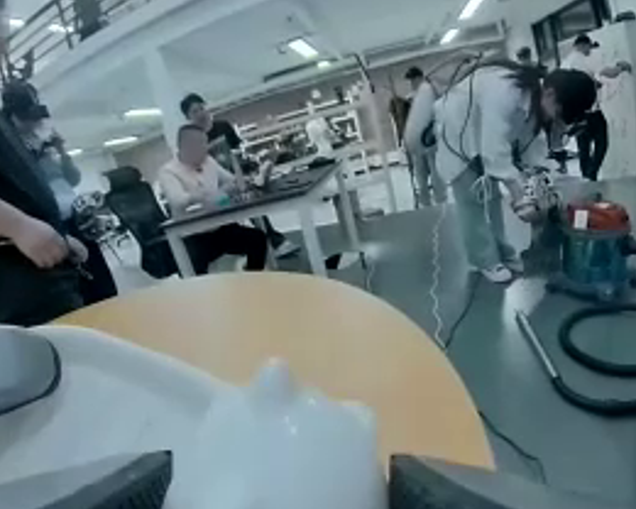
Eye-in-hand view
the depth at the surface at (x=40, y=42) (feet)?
about 11.9ft

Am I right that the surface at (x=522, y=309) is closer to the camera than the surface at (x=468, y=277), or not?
yes

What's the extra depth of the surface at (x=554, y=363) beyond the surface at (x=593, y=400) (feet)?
about 0.7ft

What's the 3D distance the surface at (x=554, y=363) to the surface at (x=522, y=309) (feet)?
about 1.3ft

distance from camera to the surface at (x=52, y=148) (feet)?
about 4.3ft

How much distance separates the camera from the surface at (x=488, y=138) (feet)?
about 5.0ft

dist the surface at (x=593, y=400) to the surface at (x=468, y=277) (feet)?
about 3.3ft

